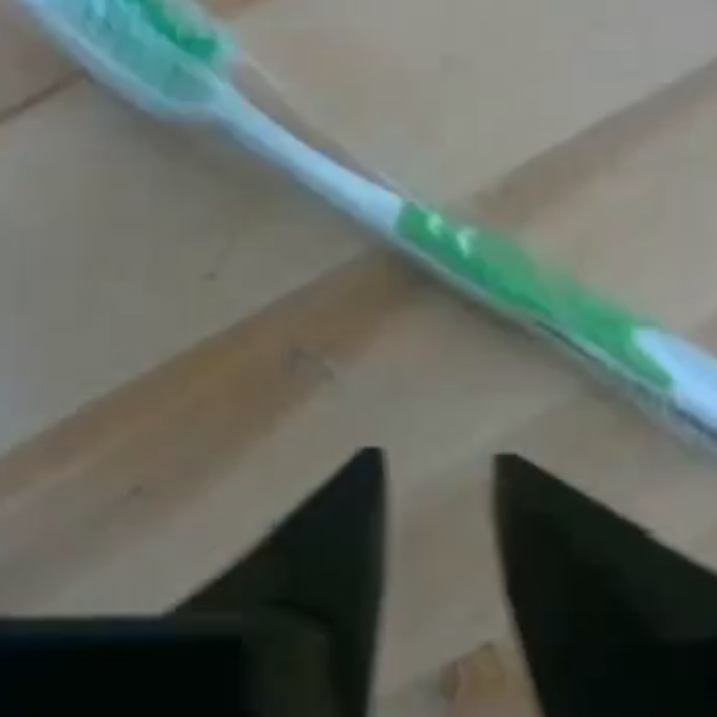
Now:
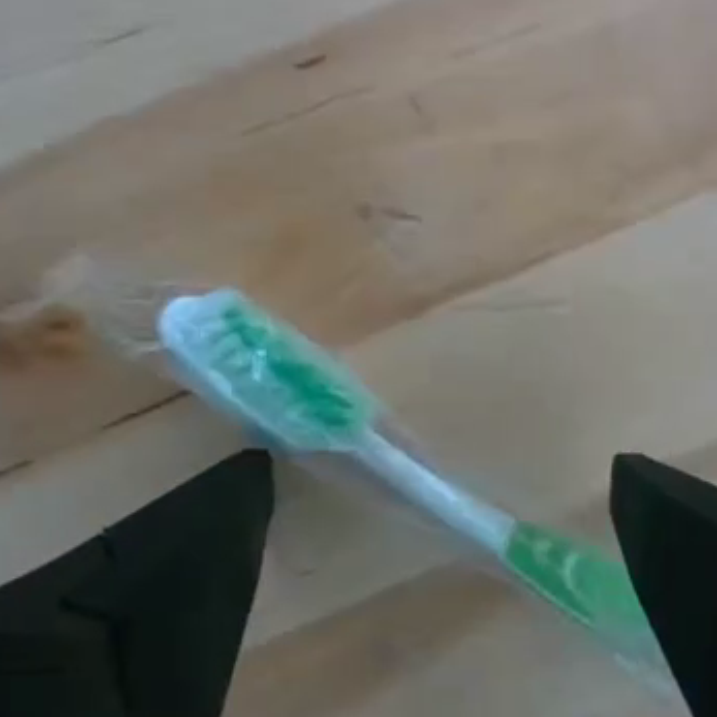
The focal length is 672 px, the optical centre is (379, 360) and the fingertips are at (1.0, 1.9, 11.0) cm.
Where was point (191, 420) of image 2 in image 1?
[85, 112]
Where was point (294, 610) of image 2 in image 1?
[195, 325]
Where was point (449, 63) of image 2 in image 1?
out of view
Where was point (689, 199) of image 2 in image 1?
out of view
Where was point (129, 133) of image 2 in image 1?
out of view
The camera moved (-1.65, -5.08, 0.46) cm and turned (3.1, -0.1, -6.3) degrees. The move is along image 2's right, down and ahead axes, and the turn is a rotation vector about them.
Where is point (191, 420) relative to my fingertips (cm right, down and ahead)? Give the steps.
In image 1: (85, 112)
Lens distortion: small
Corrected for the turn = (85, 112) rotated by (-3.1, 0.1, 6.3) degrees = (118, 123)
Shift in y = 123 - 420 = -297 px
Pixels from centre = 123 - 360 = -237 px
Depth = (focal length · move down - pixels from centre · move ahead) / shift = (672 · (-5.08) - (-237) · 0.46) / (-297) = (-3413.76 - (-109.02)) / (-297) = -3304.74 / (-297) = 11.1 cm
Right of the camera = (x - centre x) · depth / focal length = (191 - 379) · 11.1 / 672 = -3.1 cm
Down from the camera = (y - centre y) · depth / focal length = (420 - 360) · 11.1 / 672 = 1.0 cm
Offset = (right, down, depth) - fingertips = (-3.1, 1.0, 11.1) - (1.0, 1.9, 11.0) = (-4.1, -0.9, 0.1) cm
Between the fingers? maybe
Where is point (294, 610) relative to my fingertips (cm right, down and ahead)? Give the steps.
In image 1: (195, 325)
Lens distortion: small
Corrected for the turn = (195, 325) rotated by (-3.1, 0.1, 6.3) degrees = (200, 341)
Shift in y = 341 - 610 = -269 px
Pixels from centre = 341 - 360 = -19 px
Depth = (focal length · move down - pixels from centre · move ahead) / shift = (672 · (-5.08) - (-19) · 0.46) / (-269) = (-3413.76 - (-8.74)) / (-269) = -3405.02 / (-269) = 12.7 cm
Right of the camera = (x - centre x) · depth / focal length = (294 - 379) · 12.7 / 672 = -1.6 cm
Down from the camera = (y - centre y) · depth / focal length = (610 - 360) · 12.7 / 672 = 4.7 cm
Offset = (right, down, depth) - fingertips = (-1.6, 4.7, 12.7) - (1.0, 1.9, 11.0) = (-2.6, 2.8, 1.7) cm
Between the fingers? no
